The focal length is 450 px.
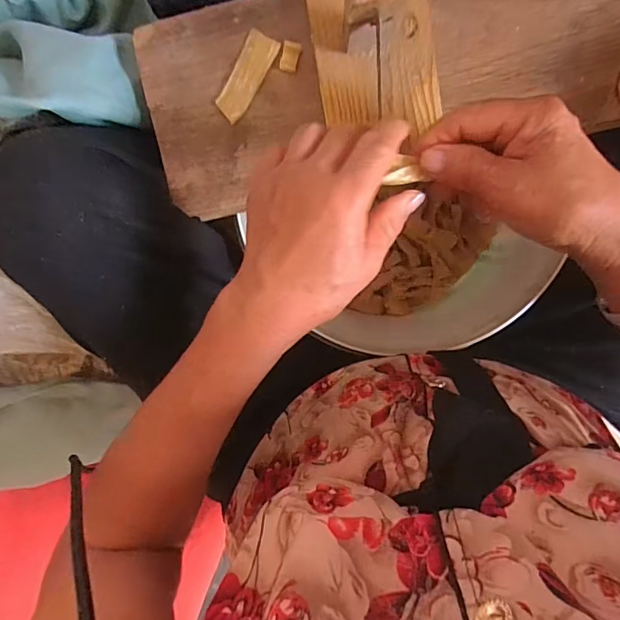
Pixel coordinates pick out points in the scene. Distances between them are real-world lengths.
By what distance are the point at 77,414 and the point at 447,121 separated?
0.411m

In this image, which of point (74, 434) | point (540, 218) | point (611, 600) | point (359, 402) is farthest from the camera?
point (74, 434)

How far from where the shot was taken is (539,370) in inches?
16.11

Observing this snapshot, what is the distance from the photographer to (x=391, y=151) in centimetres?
25.5

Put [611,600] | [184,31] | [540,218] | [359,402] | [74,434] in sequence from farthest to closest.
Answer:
[74,434]
[184,31]
[359,402]
[540,218]
[611,600]

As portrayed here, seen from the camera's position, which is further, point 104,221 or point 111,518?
point 104,221

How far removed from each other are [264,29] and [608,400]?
42.1cm

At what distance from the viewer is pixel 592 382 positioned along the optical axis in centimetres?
38.2

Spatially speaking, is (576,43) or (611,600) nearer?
(611,600)

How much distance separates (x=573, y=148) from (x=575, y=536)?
0.189 meters

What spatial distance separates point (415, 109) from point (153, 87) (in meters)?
0.220

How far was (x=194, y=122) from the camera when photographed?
1.253ft

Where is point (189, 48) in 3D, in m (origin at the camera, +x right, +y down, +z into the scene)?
(-0.102, -0.220, 0.376)

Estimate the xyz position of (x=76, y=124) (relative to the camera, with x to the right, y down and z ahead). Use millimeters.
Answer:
(-184, -146, 352)

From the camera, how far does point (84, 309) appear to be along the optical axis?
1.114 feet

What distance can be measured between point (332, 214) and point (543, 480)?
0.170m

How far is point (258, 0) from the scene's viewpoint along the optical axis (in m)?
0.364

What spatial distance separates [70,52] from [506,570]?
474mm

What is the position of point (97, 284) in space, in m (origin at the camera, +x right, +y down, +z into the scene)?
(-0.161, -0.020, 0.338)

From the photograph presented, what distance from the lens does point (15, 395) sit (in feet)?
1.248

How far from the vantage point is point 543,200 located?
0.778 feet

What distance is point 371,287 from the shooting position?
0.596 meters
